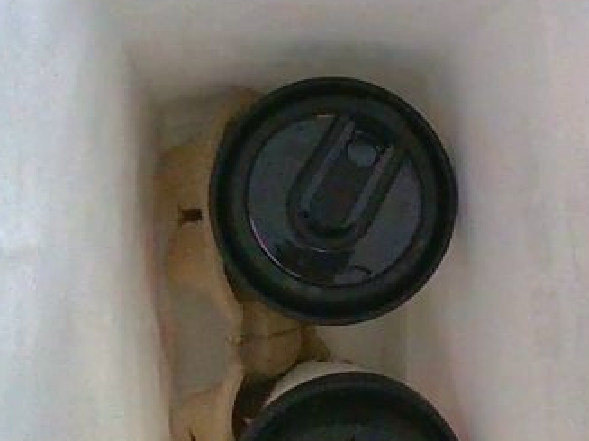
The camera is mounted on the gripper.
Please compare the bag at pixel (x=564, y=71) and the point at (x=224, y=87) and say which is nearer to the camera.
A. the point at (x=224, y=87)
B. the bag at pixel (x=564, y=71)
B
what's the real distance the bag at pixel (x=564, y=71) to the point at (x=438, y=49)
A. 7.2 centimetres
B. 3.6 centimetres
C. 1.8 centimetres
A
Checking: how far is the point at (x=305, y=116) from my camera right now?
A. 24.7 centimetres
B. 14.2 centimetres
A
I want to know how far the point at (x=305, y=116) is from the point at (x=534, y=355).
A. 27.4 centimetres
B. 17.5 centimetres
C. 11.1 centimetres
C
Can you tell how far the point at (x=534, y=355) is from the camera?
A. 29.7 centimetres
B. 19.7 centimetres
B
